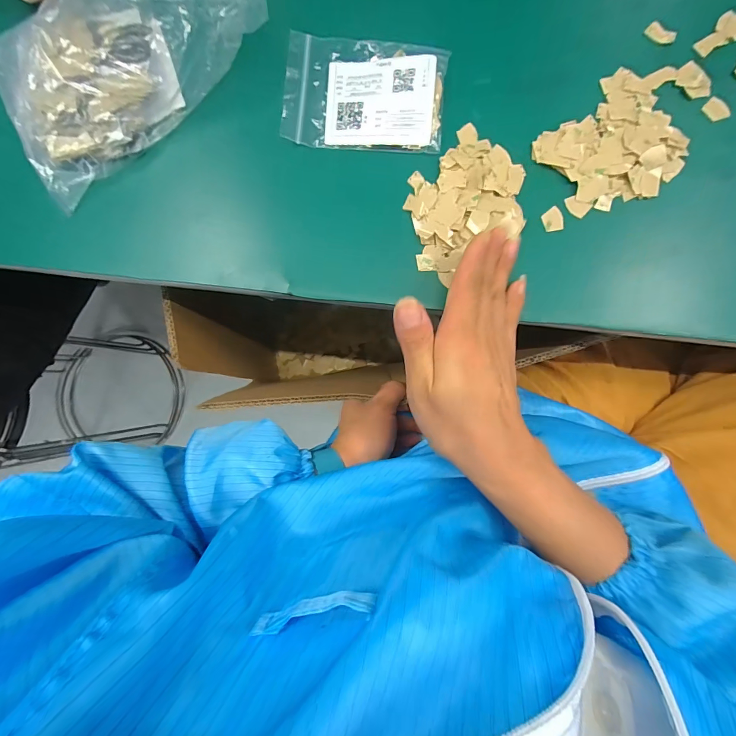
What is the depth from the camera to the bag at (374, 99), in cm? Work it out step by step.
Opposite edges: (284, 87), (442, 104)
Real size across the line of sight ≈ 11.9 cm
Size in the image = sqrt((442 - 284)^2 + (104 - 87)^2) = 159 px
Focal length ≈ 350 px
Distance = focal length * real size / size in the image = 350 * 11.9 / 159 = 26.2 cm
